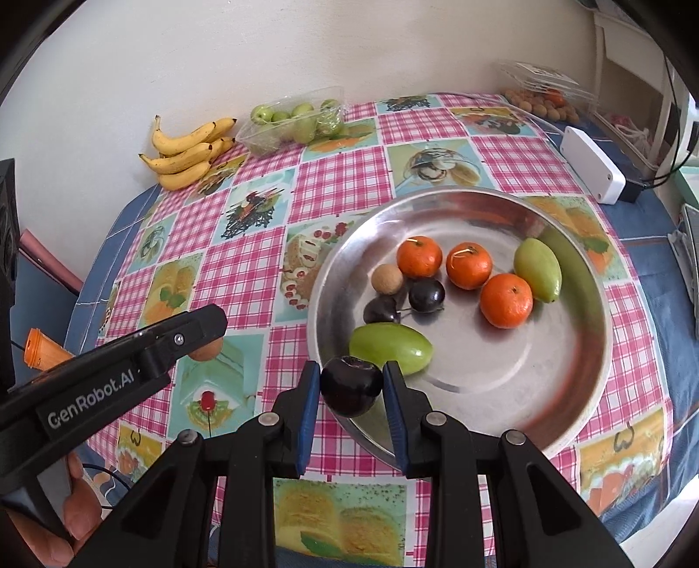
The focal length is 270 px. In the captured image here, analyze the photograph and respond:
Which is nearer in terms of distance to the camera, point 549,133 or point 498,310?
point 498,310

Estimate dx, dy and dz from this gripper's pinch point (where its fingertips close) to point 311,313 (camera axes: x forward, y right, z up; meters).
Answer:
(0.064, -0.028, 0.027)

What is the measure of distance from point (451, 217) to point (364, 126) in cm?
26.0

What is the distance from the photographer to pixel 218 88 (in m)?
0.37

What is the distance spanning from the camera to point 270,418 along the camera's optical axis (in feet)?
0.25

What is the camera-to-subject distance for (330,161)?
1.093ft

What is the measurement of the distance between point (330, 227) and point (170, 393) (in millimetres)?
252

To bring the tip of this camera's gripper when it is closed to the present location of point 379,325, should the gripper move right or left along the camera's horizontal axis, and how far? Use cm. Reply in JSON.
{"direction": "right", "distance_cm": 2.0}

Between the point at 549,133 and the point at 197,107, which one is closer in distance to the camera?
the point at 549,133

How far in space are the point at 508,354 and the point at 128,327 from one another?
1.563 feet

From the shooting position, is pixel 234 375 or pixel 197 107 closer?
pixel 234 375

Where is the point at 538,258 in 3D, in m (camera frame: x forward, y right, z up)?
(0.161, 0.142, 0.031)

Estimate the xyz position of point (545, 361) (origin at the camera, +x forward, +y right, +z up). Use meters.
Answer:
(0.158, 0.148, -0.046)

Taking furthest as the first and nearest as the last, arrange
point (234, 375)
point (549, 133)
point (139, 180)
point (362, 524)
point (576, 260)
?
point (139, 180)
point (549, 133)
point (234, 375)
point (576, 260)
point (362, 524)

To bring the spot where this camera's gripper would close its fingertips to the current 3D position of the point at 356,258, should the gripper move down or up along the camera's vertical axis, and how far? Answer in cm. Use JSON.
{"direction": "up", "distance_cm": 7.2}

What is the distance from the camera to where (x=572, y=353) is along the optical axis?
148mm

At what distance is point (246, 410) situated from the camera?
0.665 feet

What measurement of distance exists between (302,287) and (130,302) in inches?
12.85

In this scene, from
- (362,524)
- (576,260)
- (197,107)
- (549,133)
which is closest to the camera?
(362,524)

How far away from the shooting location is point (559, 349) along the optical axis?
15.6cm

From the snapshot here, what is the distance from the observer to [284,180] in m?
0.34

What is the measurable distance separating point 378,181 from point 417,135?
0.11m

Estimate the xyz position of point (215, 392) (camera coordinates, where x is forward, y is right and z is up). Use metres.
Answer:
(0.218, -0.124, -0.086)

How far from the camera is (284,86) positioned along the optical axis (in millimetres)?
386

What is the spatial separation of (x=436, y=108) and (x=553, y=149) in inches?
8.24

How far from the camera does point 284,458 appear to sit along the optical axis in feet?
0.21

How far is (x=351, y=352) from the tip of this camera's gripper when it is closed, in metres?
0.05
